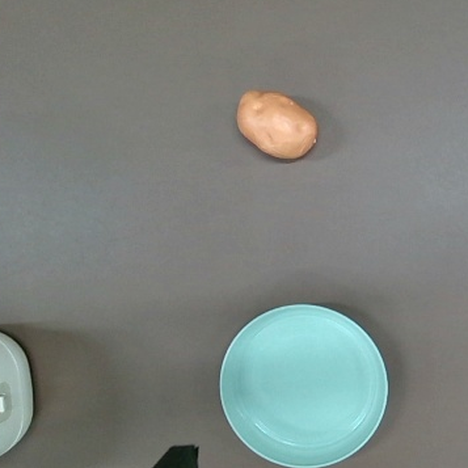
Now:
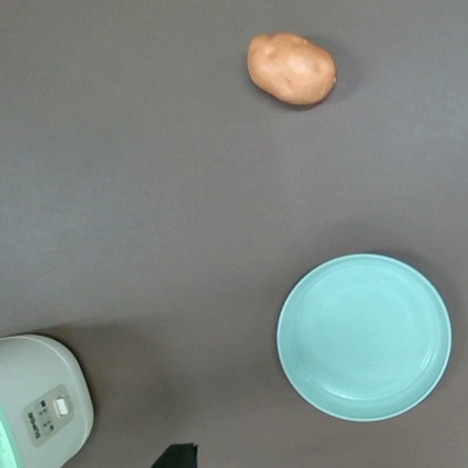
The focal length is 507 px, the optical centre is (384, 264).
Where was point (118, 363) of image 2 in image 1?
[67, 370]
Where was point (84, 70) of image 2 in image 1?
[90, 94]
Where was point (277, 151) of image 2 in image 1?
[252, 196]
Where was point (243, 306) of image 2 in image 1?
[195, 335]
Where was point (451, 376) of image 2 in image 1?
[383, 437]
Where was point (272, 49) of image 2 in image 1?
[260, 105]
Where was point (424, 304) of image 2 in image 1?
[366, 362]
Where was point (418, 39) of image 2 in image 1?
[399, 116]
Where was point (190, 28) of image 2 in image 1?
[193, 72]
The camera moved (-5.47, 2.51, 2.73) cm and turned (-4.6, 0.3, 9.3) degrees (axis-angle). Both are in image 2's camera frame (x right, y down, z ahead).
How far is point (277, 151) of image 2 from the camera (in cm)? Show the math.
In image 1: (252, 196)
Lens distortion: small
Without the rotation = (252, 196) rotated by (4.6, -0.3, -9.3) degrees = (235, 177)
Disparity in x = 235 - 277 = -42 px
Pixels from centre = 235 - 384 = -149 px
Depth = (focal length * move right - pixels from centre * move ahead) / disparity = (507 * (-5.47) - (-149) * 2.73) / (-42) = (-2773.29 - (-406.77)) / (-42) = -2366.52 / (-42) = 56.3 cm
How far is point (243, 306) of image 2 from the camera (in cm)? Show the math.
In image 1: (195, 335)
Lens distortion: small
Without the rotation = (195, 335) rotated by (4.6, -0.3, -9.3) degrees = (205, 324)
Disparity in x = 205 - 243 = -38 px
Pixels from centre = 205 - 384 = -179 px
Depth = (focal length * move right - pixels from centre * move ahead) / disparity = (507 * (-5.47) - (-179) * 2.73) / (-38) = (-2773.29 - (-488.67)) / (-38) = -2284.62 / (-38) = 60.1 cm
